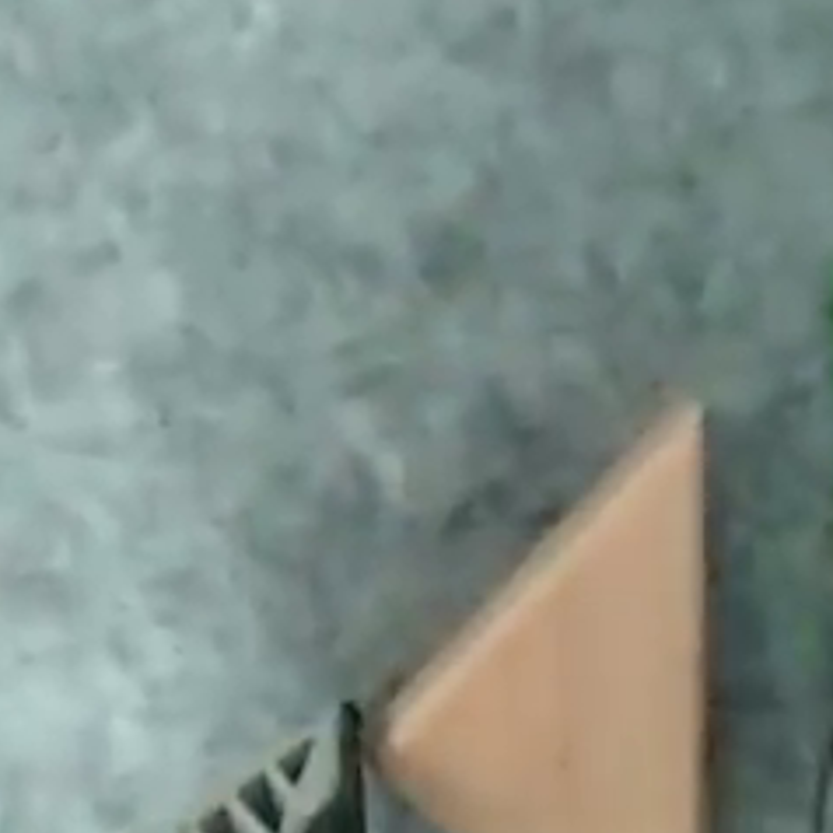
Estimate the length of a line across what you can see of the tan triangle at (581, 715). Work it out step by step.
True size ~ 2.3 cm
Edges: (386, 719), (707, 713)
Size in the image = sqrt((707 - 386)**2 + (719 - 713)**2) = 321 px
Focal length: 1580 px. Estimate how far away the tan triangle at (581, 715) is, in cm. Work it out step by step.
Distance = focal length * true size / size in the image = 1580 * 2.3 / 321 = 11.3 cm
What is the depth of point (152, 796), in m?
0.122
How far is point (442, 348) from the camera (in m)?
0.114
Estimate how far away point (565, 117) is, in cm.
11.1
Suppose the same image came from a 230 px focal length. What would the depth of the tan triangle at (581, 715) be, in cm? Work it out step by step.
Distance = focal length * true size / size in the image = 230 * 2.3 / 321 = 1.6 cm
